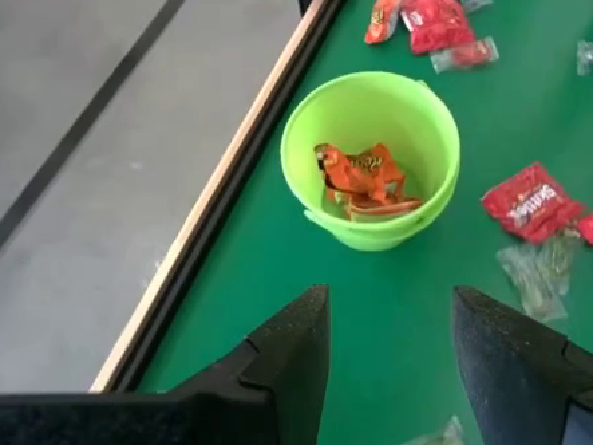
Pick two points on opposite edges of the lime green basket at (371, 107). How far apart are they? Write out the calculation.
True span ~ 15.3 cm
Opposite edges: (329, 82), (417, 231)
Apparent span = sqrt((417 - 329)**2 + (231 - 82)**2) = 173 px
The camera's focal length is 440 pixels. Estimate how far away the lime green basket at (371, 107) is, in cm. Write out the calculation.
Depth = focal length * true span / apparent span = 440 * 15.3 / 173 = 38.9 cm
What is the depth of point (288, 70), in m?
0.522
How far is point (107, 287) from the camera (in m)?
1.345
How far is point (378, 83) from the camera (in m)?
0.388
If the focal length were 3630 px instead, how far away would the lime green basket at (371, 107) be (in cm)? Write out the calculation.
Depth = focal length * true span / apparent span = 3630 * 15.3 / 173 = 321.0 cm
